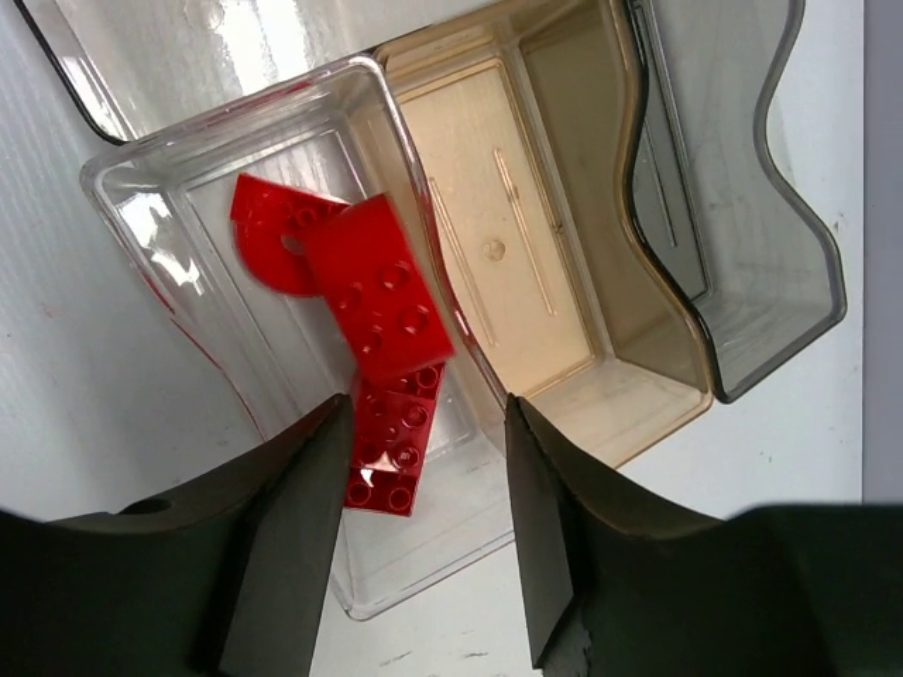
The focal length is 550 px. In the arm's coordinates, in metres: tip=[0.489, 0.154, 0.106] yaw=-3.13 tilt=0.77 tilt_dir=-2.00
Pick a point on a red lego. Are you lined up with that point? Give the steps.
Red lego: pixel (364, 271)
Where the gripper would land if lowered vertically: (388, 373)
Error right in the image ≈ -0.008 m
Error up in the image ≈ 0.034 m
Image right, in the arm's axes = (cos(yaw), sin(yaw)) = (cos(-3.13), sin(-3.13)) = (-1.000, -0.012)
Image up, in the arm's axes = (-sin(yaw), cos(yaw)) = (0.012, -1.000)
Move = error right × image right + error up × image up = -0.008 × (-1.000, -0.012) + 0.034 × (0.012, -1.000) = (0.008, -0.034) m
Target = tip + move = (0.489, 0.154) + (0.008, -0.034) = (0.497, 0.120) m
Length of the move = √(0.008² + (-0.034)²) = 0.035 m
Lined up (within 0.02 m)? 0.035 ≥ 0.02, so no
